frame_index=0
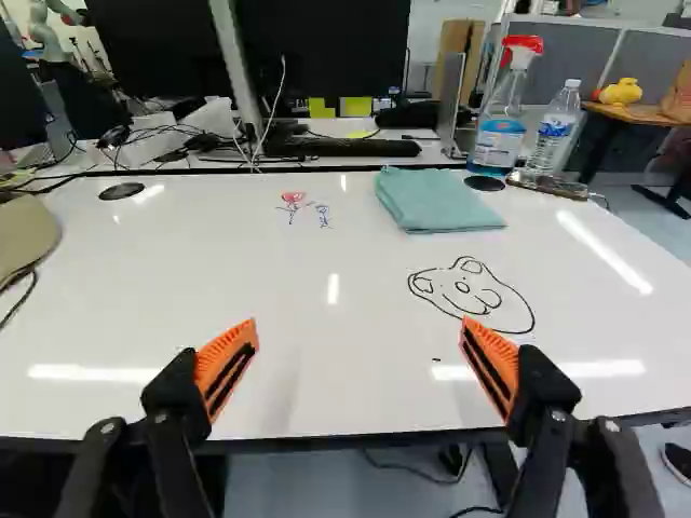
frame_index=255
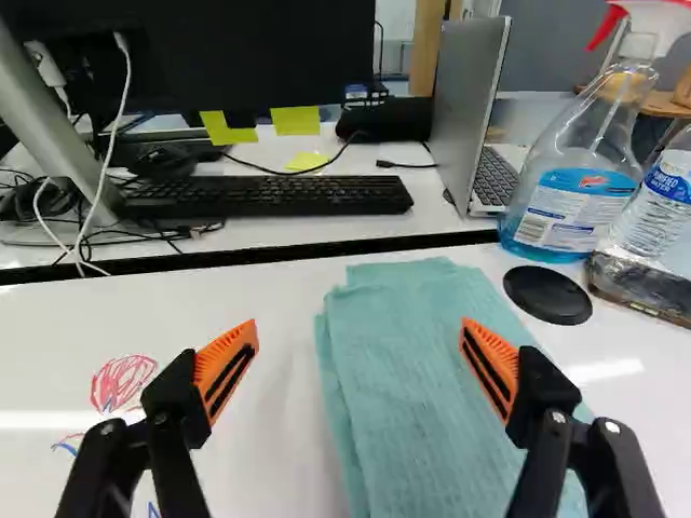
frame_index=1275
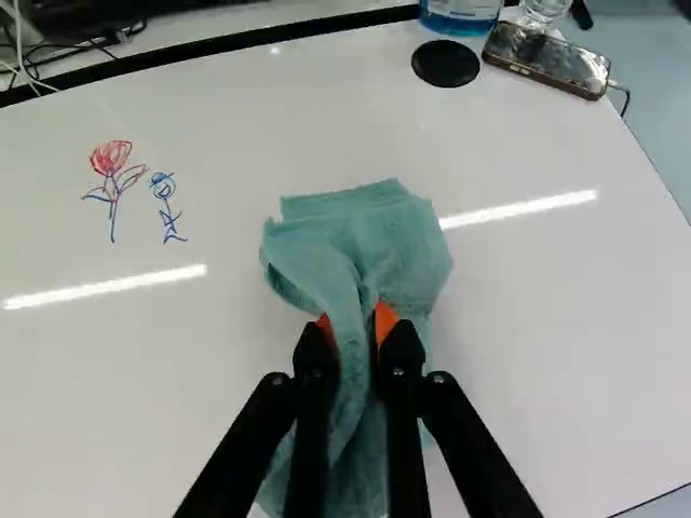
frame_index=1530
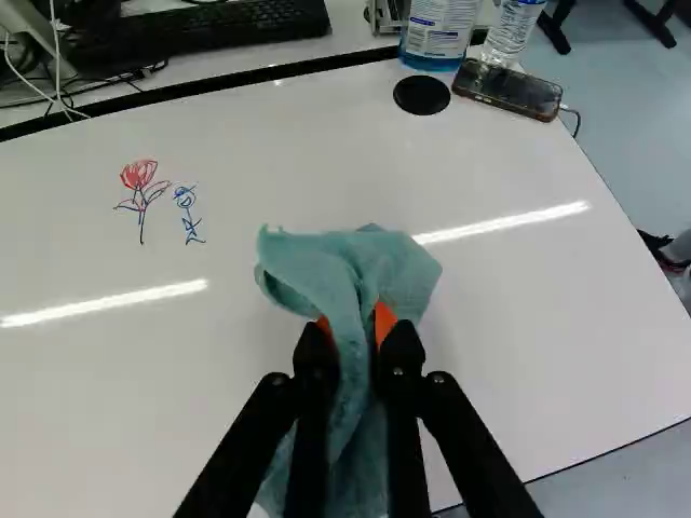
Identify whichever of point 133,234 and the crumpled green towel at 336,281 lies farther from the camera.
Point 133,234
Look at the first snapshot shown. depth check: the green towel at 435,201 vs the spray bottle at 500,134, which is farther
The spray bottle
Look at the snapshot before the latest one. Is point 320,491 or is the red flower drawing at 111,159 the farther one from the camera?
The red flower drawing at 111,159
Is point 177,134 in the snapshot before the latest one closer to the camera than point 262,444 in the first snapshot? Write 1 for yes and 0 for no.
0
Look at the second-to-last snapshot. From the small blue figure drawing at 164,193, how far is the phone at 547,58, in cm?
50.6 centimeters
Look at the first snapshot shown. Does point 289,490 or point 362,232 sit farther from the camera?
Point 289,490
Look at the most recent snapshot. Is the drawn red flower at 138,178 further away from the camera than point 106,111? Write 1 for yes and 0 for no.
0
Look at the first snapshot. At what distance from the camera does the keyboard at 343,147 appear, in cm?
73.3 centimeters
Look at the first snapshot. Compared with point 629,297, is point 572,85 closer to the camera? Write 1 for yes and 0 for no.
0
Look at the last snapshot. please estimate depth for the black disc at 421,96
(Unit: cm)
40.6 centimeters
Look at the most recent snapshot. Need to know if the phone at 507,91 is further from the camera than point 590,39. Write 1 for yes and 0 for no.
0
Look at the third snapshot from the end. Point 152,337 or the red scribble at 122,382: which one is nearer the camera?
The red scribble at 122,382
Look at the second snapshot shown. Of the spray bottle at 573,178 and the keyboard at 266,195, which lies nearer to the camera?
The spray bottle
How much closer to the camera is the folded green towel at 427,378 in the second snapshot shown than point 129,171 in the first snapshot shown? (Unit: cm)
41.9 centimeters
